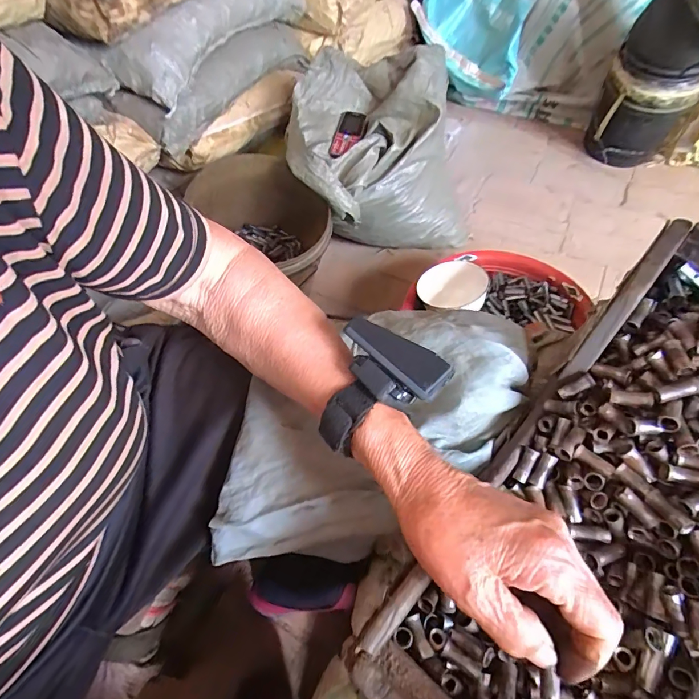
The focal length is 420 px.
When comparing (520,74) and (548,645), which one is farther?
(520,74)

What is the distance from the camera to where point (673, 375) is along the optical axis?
0.928 feet

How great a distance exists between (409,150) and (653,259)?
61.6 cm

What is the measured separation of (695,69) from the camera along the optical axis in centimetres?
95.9

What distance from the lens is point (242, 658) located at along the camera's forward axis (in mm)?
665

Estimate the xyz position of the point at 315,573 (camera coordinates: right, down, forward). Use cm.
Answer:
(-4.7, 31.3, 59.2)

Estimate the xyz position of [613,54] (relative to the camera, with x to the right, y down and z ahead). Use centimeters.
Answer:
(76.2, -85.1, 122.1)

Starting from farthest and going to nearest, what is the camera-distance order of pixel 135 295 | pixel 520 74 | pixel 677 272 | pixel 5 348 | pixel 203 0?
pixel 520 74
pixel 203 0
pixel 677 272
pixel 135 295
pixel 5 348

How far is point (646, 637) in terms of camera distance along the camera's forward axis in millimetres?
242

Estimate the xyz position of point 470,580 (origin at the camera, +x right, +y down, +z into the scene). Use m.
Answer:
(0.062, 0.119, 0.217)

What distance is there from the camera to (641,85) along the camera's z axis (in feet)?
3.37

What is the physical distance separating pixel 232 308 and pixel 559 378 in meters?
0.25

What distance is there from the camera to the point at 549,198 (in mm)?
1166

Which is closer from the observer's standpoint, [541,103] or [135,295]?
[135,295]

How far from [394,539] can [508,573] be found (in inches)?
6.17

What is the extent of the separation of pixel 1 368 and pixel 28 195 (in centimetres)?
8.2

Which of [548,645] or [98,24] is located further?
[98,24]

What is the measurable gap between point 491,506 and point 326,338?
0.15 m

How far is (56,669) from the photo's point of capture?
29.7 cm

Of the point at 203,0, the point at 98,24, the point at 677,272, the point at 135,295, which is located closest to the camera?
the point at 135,295

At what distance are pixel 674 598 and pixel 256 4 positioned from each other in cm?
112.1

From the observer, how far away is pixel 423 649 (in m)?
0.27

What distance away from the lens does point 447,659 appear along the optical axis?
0.902 feet
